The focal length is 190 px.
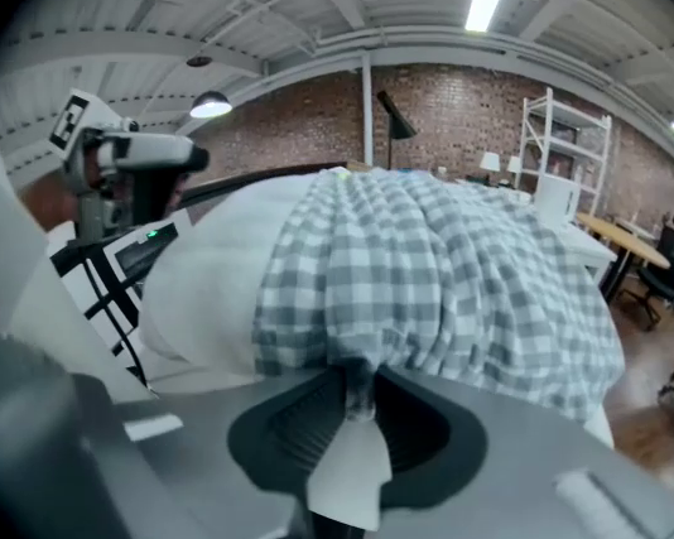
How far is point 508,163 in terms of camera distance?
1777 mm

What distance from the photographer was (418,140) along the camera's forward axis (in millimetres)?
2195

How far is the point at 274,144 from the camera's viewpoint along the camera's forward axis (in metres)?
3.090

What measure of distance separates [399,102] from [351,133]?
816 mm

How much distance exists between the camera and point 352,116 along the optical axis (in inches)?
94.01

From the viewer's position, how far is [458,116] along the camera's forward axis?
1806 millimetres

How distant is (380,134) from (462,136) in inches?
44.70

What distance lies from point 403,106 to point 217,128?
12.677 ft

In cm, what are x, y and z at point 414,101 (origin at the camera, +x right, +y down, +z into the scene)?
(97.2, -227.8, 195.0)

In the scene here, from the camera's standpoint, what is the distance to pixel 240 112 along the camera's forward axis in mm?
2998

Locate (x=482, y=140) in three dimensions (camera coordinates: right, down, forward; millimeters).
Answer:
(1864, -1738, 1809)

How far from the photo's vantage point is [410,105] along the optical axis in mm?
1995

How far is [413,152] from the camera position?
7.537 ft

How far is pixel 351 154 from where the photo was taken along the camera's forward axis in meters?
2.684

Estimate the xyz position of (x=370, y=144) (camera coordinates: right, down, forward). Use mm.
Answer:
(431, -1755, 2377)

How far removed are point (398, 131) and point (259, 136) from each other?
3532 millimetres
